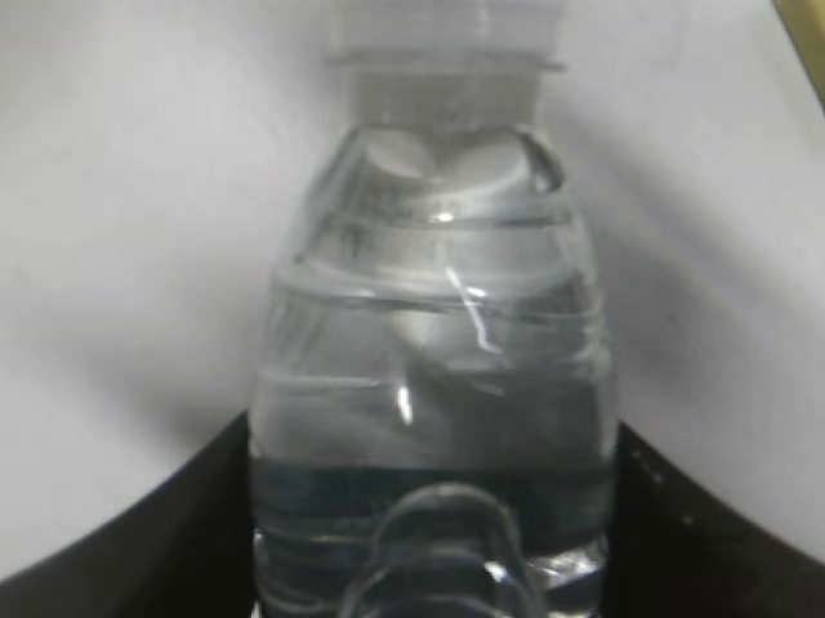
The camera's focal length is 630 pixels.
how far do I still have to push forward to be even with the yellow eraser at pixel (806,28)
A: 2 cm
B: 3 cm

A

wrist view, fingers at the yellow eraser at pixel (806,28), up or down?
A: down
B: up

B

Measure the sideways offset of the yellow eraser at pixel (806,28) from the jaws.
A: left: 6 cm
B: right: 6 cm

B

